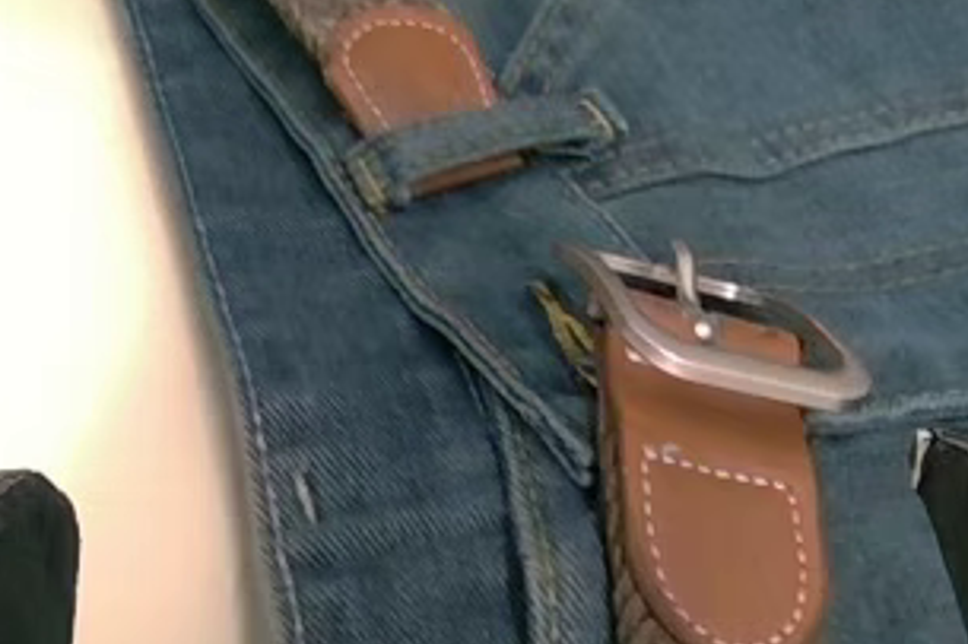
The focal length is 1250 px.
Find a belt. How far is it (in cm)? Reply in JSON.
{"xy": [709, 369], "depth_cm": 16.7}
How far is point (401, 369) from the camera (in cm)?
19.1
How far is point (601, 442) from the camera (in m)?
0.17
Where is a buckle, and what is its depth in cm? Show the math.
Position in the image: (829, 379)
Opposite edges: (560, 247), (850, 405)
Span in pixels = √((850 − 560)² + (405 − 247)²) = 330 px
Actual span ≈ 5.0 cm
Distance = focal length × actual span ÷ span in pixels = 1250 × 5.0 ÷ 330 = 18.9 cm
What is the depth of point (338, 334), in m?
0.20
